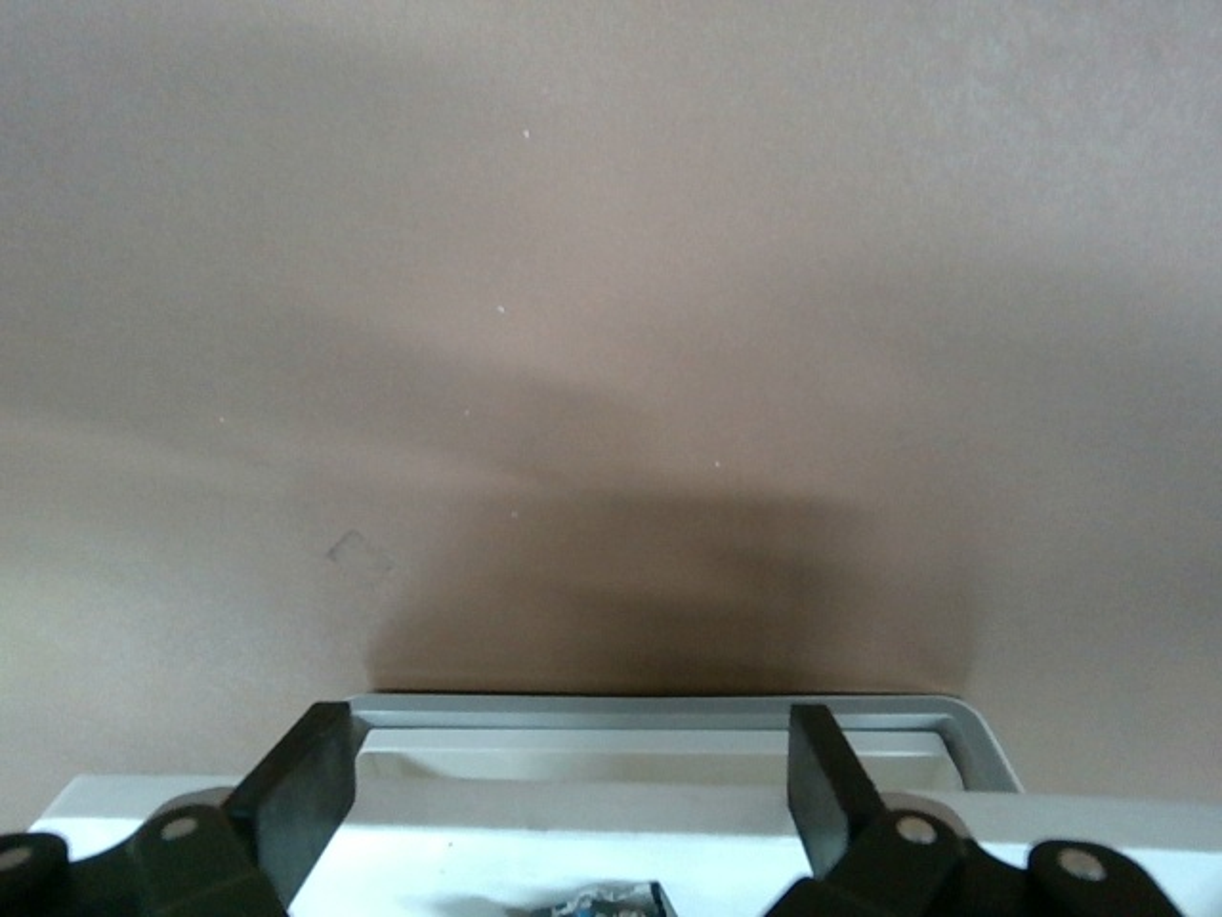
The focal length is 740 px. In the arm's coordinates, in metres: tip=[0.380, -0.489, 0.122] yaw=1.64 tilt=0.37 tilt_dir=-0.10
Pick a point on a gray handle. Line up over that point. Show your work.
Gray handle: at (669, 713)
Where the gripper would land: (609, 478)
Offset right in the picture ≈ 0.024 m
Offset up in the picture ≈ -0.109 m
Picture right, in the arm's axes = (cos(yaw), sin(yaw)) = (cos(1.64), sin(1.64)) = (-0.069, 0.998)
Picture up, in the arm's axes = (-sin(yaw), cos(yaw)) = (-0.998, -0.069)
Move = offset right × picture right + offset up × picture up = 0.024 × (-0.069, 0.998) + (-0.109) × (-0.998, -0.069) = (0.107, 0.031) m
Goal = tip + move = (0.380, -0.489) + (0.107, 0.031) = (0.487, -0.458) m
Length of the move = √(0.107² + 0.031²) = 0.111 m
Already lined up (within 0.02 m)? 0.111 ≥ 0.02, so no
